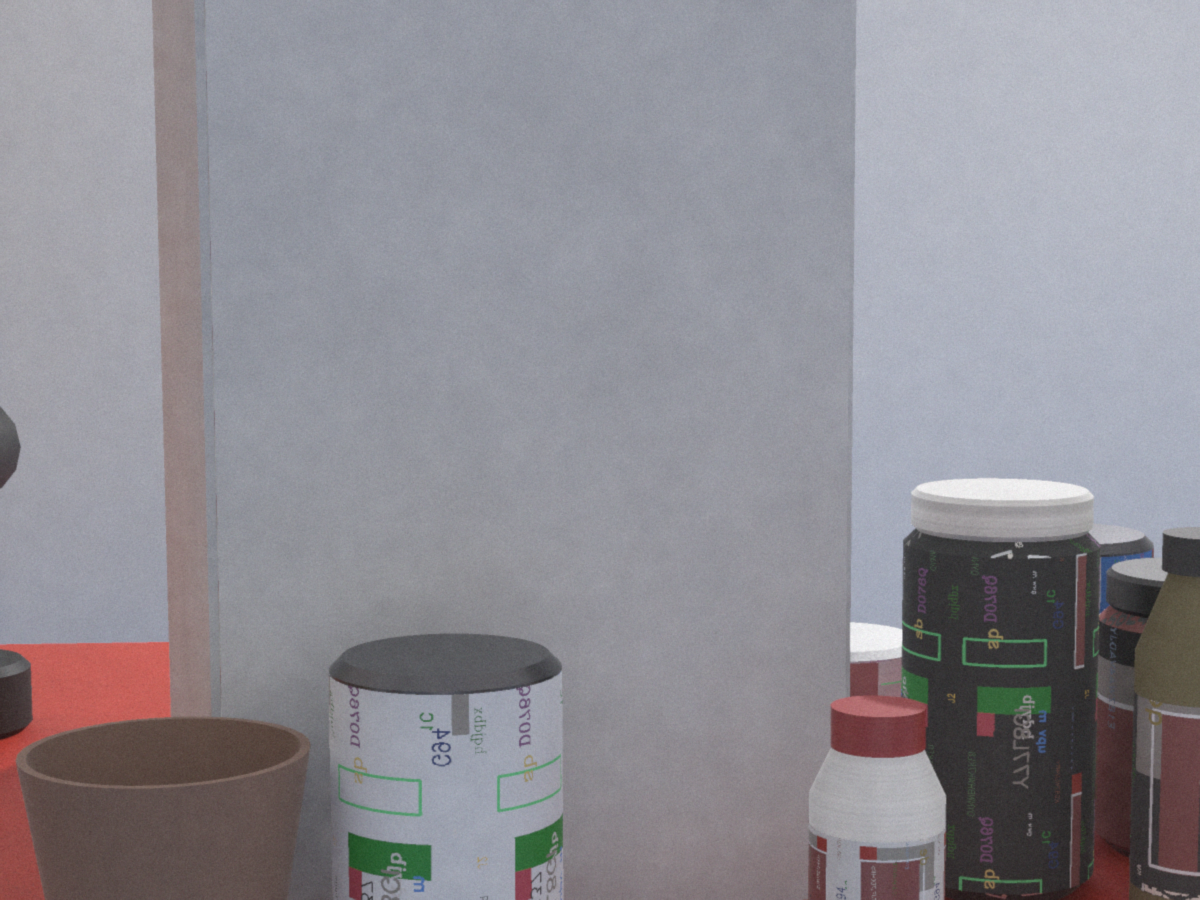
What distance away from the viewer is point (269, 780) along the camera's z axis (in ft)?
2.116

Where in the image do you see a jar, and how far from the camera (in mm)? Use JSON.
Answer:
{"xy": [1007, 678], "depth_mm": 757}

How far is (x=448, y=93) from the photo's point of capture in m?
0.714

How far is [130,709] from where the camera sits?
1.084 metres

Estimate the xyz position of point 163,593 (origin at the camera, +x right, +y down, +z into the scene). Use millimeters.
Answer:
(-937, 308, 4584)

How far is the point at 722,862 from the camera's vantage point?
2.523 feet

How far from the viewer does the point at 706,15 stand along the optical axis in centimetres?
73.5

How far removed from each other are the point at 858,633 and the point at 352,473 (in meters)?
0.441

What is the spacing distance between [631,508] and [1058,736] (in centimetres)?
17.4

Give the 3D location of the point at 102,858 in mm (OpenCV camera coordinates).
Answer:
(-147, 121, 633)

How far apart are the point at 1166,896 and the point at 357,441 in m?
0.317

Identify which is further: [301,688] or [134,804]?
[301,688]

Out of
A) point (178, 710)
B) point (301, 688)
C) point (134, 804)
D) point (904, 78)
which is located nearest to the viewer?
point (134, 804)

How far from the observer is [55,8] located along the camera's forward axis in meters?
4.497

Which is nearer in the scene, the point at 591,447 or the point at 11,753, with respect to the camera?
the point at 591,447

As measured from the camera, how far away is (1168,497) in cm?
407.2

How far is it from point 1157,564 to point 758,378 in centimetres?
20.0

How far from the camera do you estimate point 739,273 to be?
74.7 centimetres
